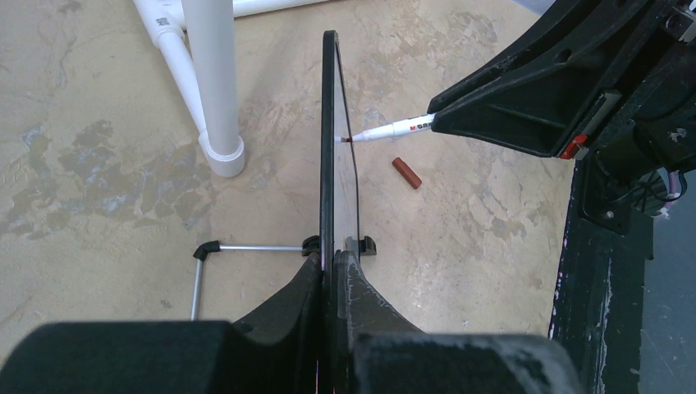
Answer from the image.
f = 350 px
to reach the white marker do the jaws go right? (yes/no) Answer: yes
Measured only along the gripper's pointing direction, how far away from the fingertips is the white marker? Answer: approximately 114 mm
